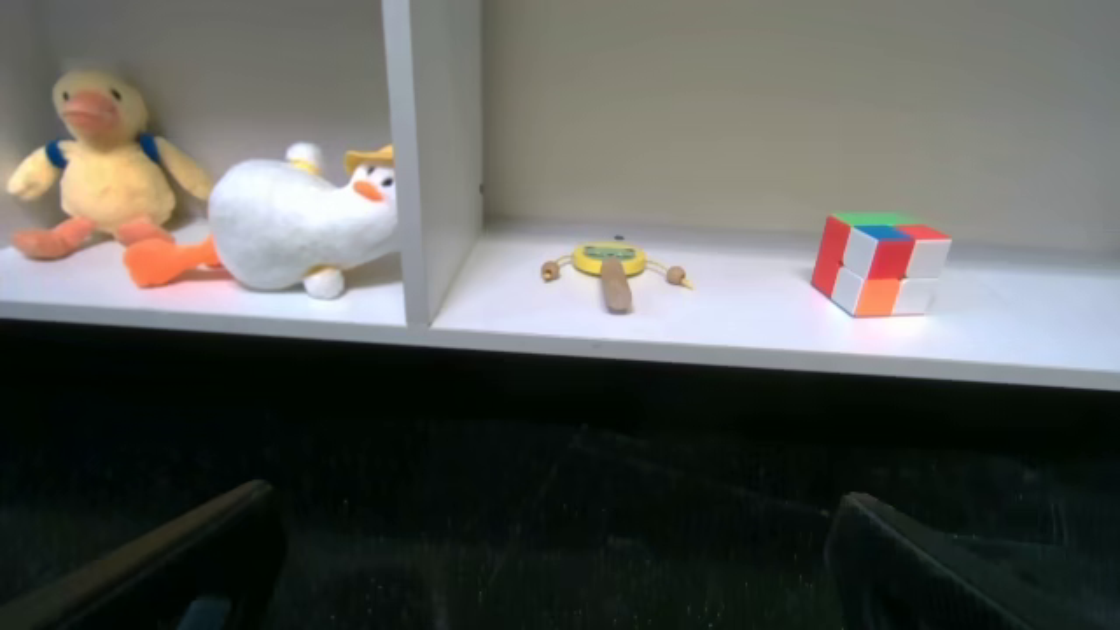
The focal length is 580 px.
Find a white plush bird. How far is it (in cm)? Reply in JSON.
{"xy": [287, 223], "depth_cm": 31.4}
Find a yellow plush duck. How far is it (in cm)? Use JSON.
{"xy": [91, 156], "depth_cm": 38.8}
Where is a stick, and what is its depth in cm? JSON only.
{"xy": [615, 268], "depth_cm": 37.2}
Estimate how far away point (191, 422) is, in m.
0.378
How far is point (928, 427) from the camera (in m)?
0.386
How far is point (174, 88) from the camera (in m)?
0.428
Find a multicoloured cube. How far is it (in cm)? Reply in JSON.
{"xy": [877, 263], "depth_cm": 33.1}
